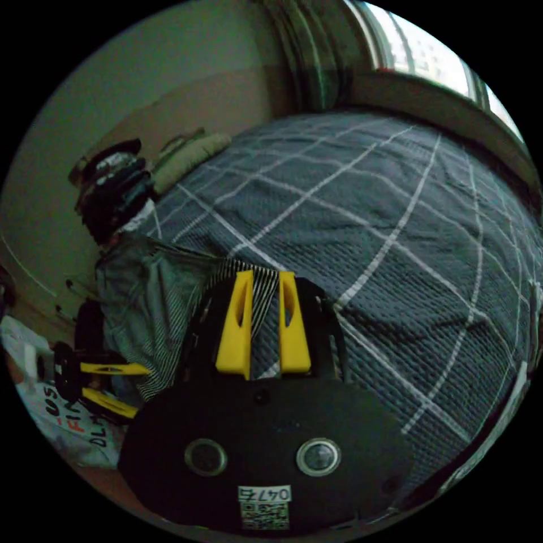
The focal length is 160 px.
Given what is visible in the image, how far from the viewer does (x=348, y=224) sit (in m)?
0.374

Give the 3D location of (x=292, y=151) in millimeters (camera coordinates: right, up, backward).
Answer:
(109, 650, -678)

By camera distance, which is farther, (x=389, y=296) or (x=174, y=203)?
(x=174, y=203)

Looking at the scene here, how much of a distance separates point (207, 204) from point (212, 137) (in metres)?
0.946

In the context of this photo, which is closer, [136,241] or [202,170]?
[136,241]

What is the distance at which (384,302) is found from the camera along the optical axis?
0.872 feet

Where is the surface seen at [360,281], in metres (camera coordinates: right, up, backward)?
(0.185, -0.011, -0.302)

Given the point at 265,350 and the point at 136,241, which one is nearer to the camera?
the point at 265,350

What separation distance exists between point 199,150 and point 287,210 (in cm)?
112.0

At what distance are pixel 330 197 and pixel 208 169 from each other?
90.0cm

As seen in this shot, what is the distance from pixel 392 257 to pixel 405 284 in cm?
7.2

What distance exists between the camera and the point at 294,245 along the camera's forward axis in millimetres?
387

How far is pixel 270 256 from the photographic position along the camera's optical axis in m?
0.389

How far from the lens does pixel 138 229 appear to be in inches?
30.54

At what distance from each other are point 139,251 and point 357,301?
83.4 cm

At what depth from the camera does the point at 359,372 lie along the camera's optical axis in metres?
0.227

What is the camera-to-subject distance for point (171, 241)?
1.842ft

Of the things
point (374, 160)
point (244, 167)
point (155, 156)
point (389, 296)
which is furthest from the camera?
point (155, 156)

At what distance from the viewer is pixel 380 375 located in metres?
0.212

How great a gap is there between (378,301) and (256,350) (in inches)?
10.22

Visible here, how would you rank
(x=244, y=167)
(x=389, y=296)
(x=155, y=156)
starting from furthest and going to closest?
(x=155, y=156), (x=244, y=167), (x=389, y=296)

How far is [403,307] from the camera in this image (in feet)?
0.820

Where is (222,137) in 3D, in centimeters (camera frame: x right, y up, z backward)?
(-41.8, 117.4, -100.4)
